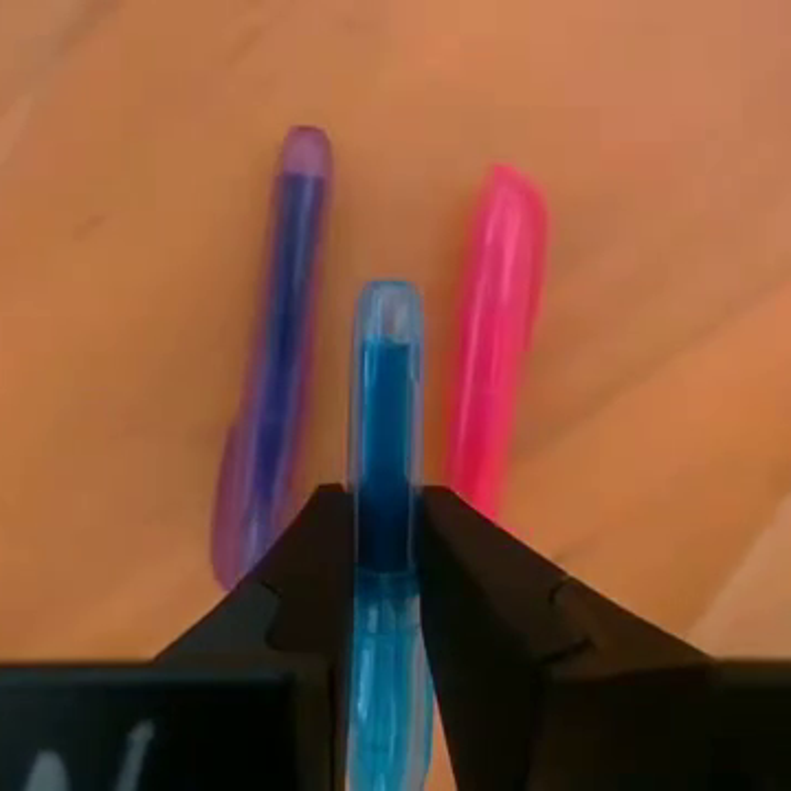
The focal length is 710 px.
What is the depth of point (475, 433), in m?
0.134
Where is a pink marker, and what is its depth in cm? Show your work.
Location: (493, 319)
Edge pixels: (459, 333), (528, 347)
Size in the image = √((528 - 459)² + (347 - 333)²) = 70 px
Actual size ≈ 1.3 cm
Depth = focal length × actual size / size in the image = 710 × 1.3 / 70 = 13.2 cm
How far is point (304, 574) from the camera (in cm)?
7.6
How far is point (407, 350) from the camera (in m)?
0.122
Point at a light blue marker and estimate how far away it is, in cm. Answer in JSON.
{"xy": [383, 396], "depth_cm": 11.3}
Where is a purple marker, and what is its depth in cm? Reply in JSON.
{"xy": [277, 330], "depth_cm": 13.3}
